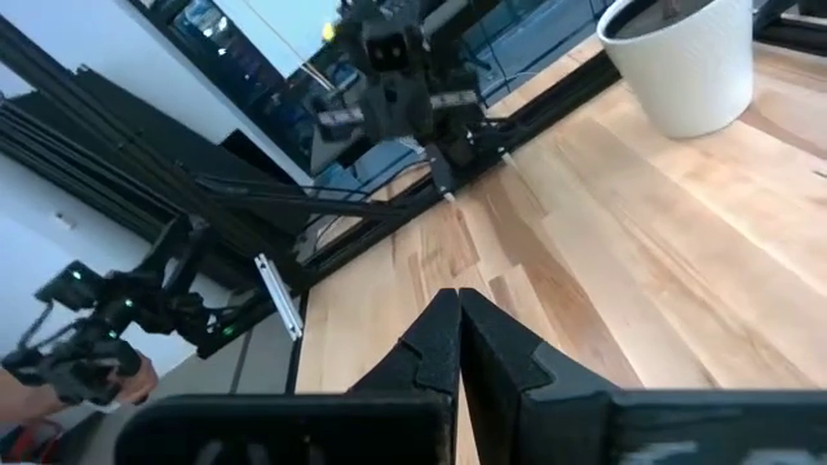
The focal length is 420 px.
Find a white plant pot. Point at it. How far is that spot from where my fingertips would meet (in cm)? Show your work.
Where the fingertips would meet: at (462, 304), depth ≈ 10.9 cm
White plant pot: at (685, 65), depth ≈ 40.0 cm
Forward = object depth − fingertip depth = 40.0 − 10.9 = 29.1 cm
Right of the fingertips ≈ 24.3 cm
Down from the fingertips ≈ -18.0 cm
Distance = √(forward² + right² + down²) = √(29.1² + 24.3² + (-18.0)²) = 42.0 cm
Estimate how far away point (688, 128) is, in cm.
44.9
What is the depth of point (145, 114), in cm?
278.7
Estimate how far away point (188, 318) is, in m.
0.78
